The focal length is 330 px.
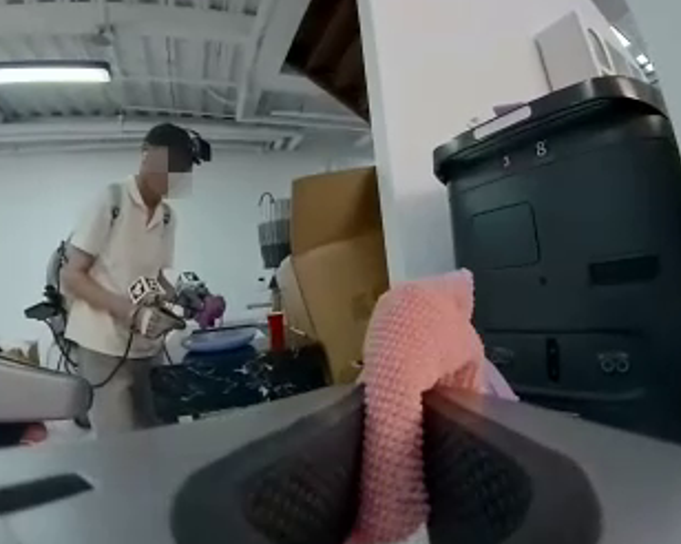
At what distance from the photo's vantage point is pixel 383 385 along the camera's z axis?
104 millimetres

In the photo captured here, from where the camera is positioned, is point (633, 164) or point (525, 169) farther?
point (525, 169)

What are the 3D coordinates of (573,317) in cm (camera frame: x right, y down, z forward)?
(40.6, 9.2, 50.8)

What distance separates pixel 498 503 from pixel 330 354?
104.4 cm

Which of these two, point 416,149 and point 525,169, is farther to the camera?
point 416,149

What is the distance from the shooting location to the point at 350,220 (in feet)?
3.653

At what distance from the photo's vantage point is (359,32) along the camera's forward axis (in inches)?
79.09

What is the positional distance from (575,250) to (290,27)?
224.9cm

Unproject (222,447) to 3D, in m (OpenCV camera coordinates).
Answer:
(-0.026, 0.038, 0.070)

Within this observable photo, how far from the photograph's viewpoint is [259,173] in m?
3.742

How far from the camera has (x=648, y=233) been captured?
0.398 meters

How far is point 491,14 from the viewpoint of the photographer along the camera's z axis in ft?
4.009

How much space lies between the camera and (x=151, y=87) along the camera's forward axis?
9.071ft

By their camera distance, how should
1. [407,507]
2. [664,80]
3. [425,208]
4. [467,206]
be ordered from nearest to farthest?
[407,507] < [664,80] < [467,206] < [425,208]

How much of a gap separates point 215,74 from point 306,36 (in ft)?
3.302

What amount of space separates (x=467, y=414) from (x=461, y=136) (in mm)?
655

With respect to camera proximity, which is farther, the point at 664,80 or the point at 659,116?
the point at 659,116

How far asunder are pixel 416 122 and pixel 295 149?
3182 millimetres

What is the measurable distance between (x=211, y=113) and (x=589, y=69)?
3524 millimetres

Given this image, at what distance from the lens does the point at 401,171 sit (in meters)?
0.961

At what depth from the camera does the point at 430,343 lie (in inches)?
4.11

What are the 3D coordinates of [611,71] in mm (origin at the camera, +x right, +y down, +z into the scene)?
(1364, -994, 1169)

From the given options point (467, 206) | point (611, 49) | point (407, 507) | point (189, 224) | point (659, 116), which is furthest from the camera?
point (189, 224)
